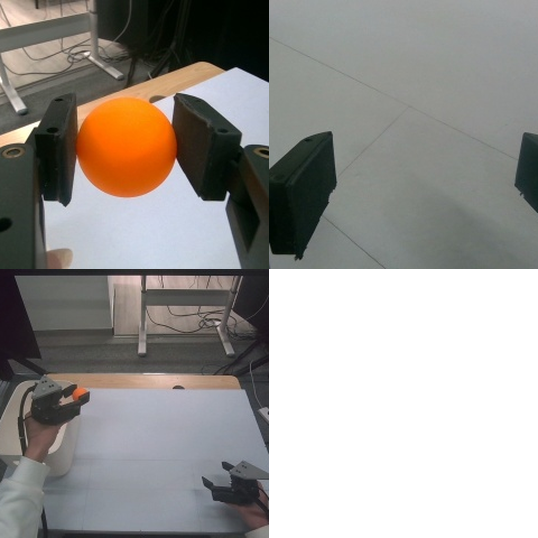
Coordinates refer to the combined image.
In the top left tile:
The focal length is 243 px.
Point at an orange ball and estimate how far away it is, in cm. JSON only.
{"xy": [126, 147], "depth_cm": 10.0}
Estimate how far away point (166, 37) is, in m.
1.780
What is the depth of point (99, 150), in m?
0.103
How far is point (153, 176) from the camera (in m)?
0.105
